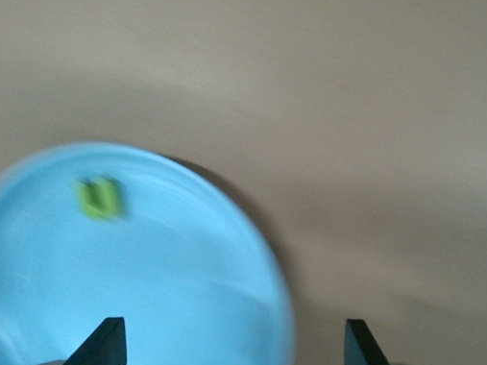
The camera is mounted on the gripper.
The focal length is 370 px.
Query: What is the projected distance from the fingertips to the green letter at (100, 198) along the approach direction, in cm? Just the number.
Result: 5.5
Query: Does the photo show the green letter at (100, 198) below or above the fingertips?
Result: above
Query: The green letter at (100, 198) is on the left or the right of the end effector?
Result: left
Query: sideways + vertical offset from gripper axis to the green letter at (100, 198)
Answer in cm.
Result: 8.1 left / 5.8 up
